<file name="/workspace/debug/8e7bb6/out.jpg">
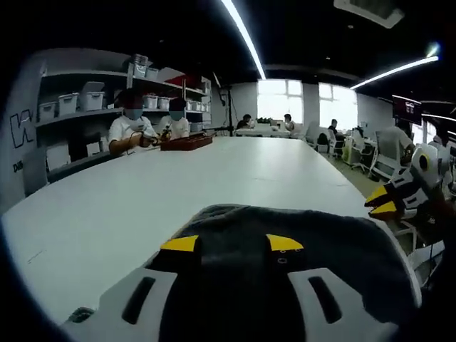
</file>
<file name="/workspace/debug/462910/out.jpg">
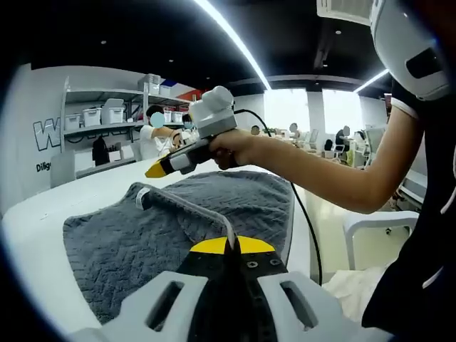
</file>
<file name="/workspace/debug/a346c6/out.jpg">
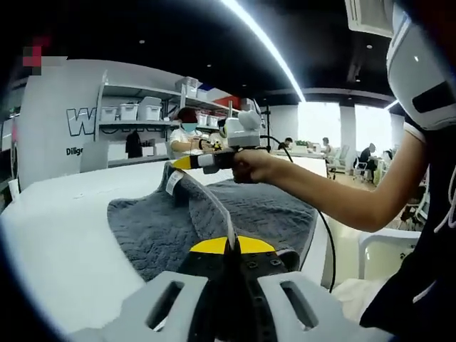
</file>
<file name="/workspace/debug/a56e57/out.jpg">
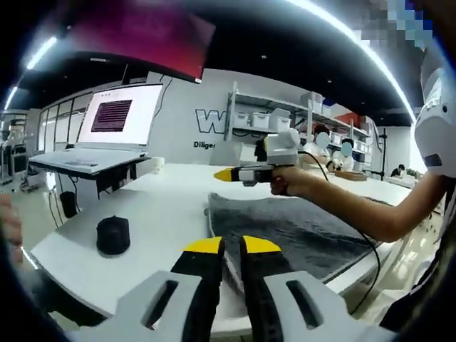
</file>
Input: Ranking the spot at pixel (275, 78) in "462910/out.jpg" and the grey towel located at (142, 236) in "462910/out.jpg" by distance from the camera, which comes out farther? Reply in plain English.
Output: The spot at pixel (275, 78) in "462910/out.jpg".
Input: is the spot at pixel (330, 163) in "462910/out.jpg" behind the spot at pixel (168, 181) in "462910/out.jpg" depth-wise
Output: No
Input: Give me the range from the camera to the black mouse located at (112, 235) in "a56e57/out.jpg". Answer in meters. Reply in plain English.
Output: Roughly 0.15 m.
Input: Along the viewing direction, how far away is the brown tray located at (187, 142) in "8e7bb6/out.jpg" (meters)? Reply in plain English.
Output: That's 0.86 m.
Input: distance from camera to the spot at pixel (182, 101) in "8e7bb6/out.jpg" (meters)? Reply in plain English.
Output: Close to 1.87 m.
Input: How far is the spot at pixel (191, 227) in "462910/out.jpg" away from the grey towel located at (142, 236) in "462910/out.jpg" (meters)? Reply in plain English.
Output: Looks like 0.07 m.
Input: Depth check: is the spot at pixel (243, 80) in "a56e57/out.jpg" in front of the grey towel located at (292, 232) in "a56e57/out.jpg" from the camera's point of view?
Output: No
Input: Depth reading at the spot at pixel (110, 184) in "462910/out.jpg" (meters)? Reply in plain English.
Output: I'd estimate 0.47 m.
